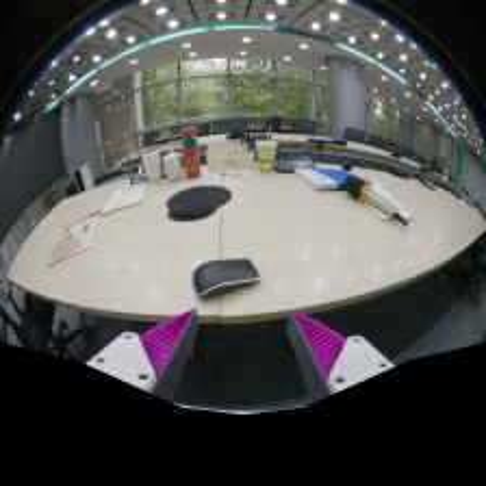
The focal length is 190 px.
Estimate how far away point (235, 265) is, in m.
0.312
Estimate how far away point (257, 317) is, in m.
0.270
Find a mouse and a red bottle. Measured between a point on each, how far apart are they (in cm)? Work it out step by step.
Mouse: at (209, 278), depth: about 28.8 cm
Red bottle: at (189, 133), depth: about 64.5 cm
Gap across the image: about 51.5 cm
Depth gap = 64.5 - 28.8 = 35.7 cm
Distance = sqrt(gap across the image^2 + depth gap^2) = sqrt(51.5^2 + 35.7^2) = 62.7 cm
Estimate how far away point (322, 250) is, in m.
0.369
